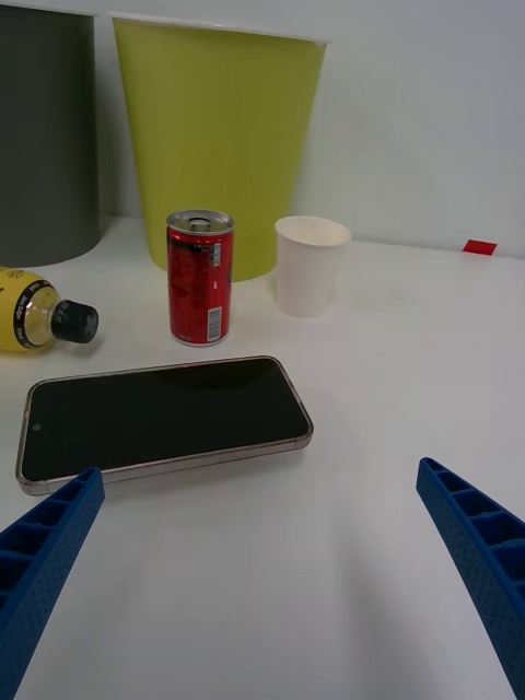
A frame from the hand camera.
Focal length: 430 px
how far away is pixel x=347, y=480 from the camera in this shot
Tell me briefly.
Pixel x=347, y=480 lies at roughly 0.275 m from the camera.
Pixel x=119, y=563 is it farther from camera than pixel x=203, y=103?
no
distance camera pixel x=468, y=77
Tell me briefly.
The estimated depth of pixel x=468, y=77 from the camera is 0.493 m.
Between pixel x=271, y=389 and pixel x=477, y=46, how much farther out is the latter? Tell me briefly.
Pixel x=477, y=46 is farther from the camera than pixel x=271, y=389 by 0.191 m.
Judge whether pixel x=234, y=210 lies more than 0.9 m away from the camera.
no
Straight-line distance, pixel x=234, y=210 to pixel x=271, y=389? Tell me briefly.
The real-world distance between pixel x=234, y=210 and pixel x=271, y=389 is approximately 0.219 m.
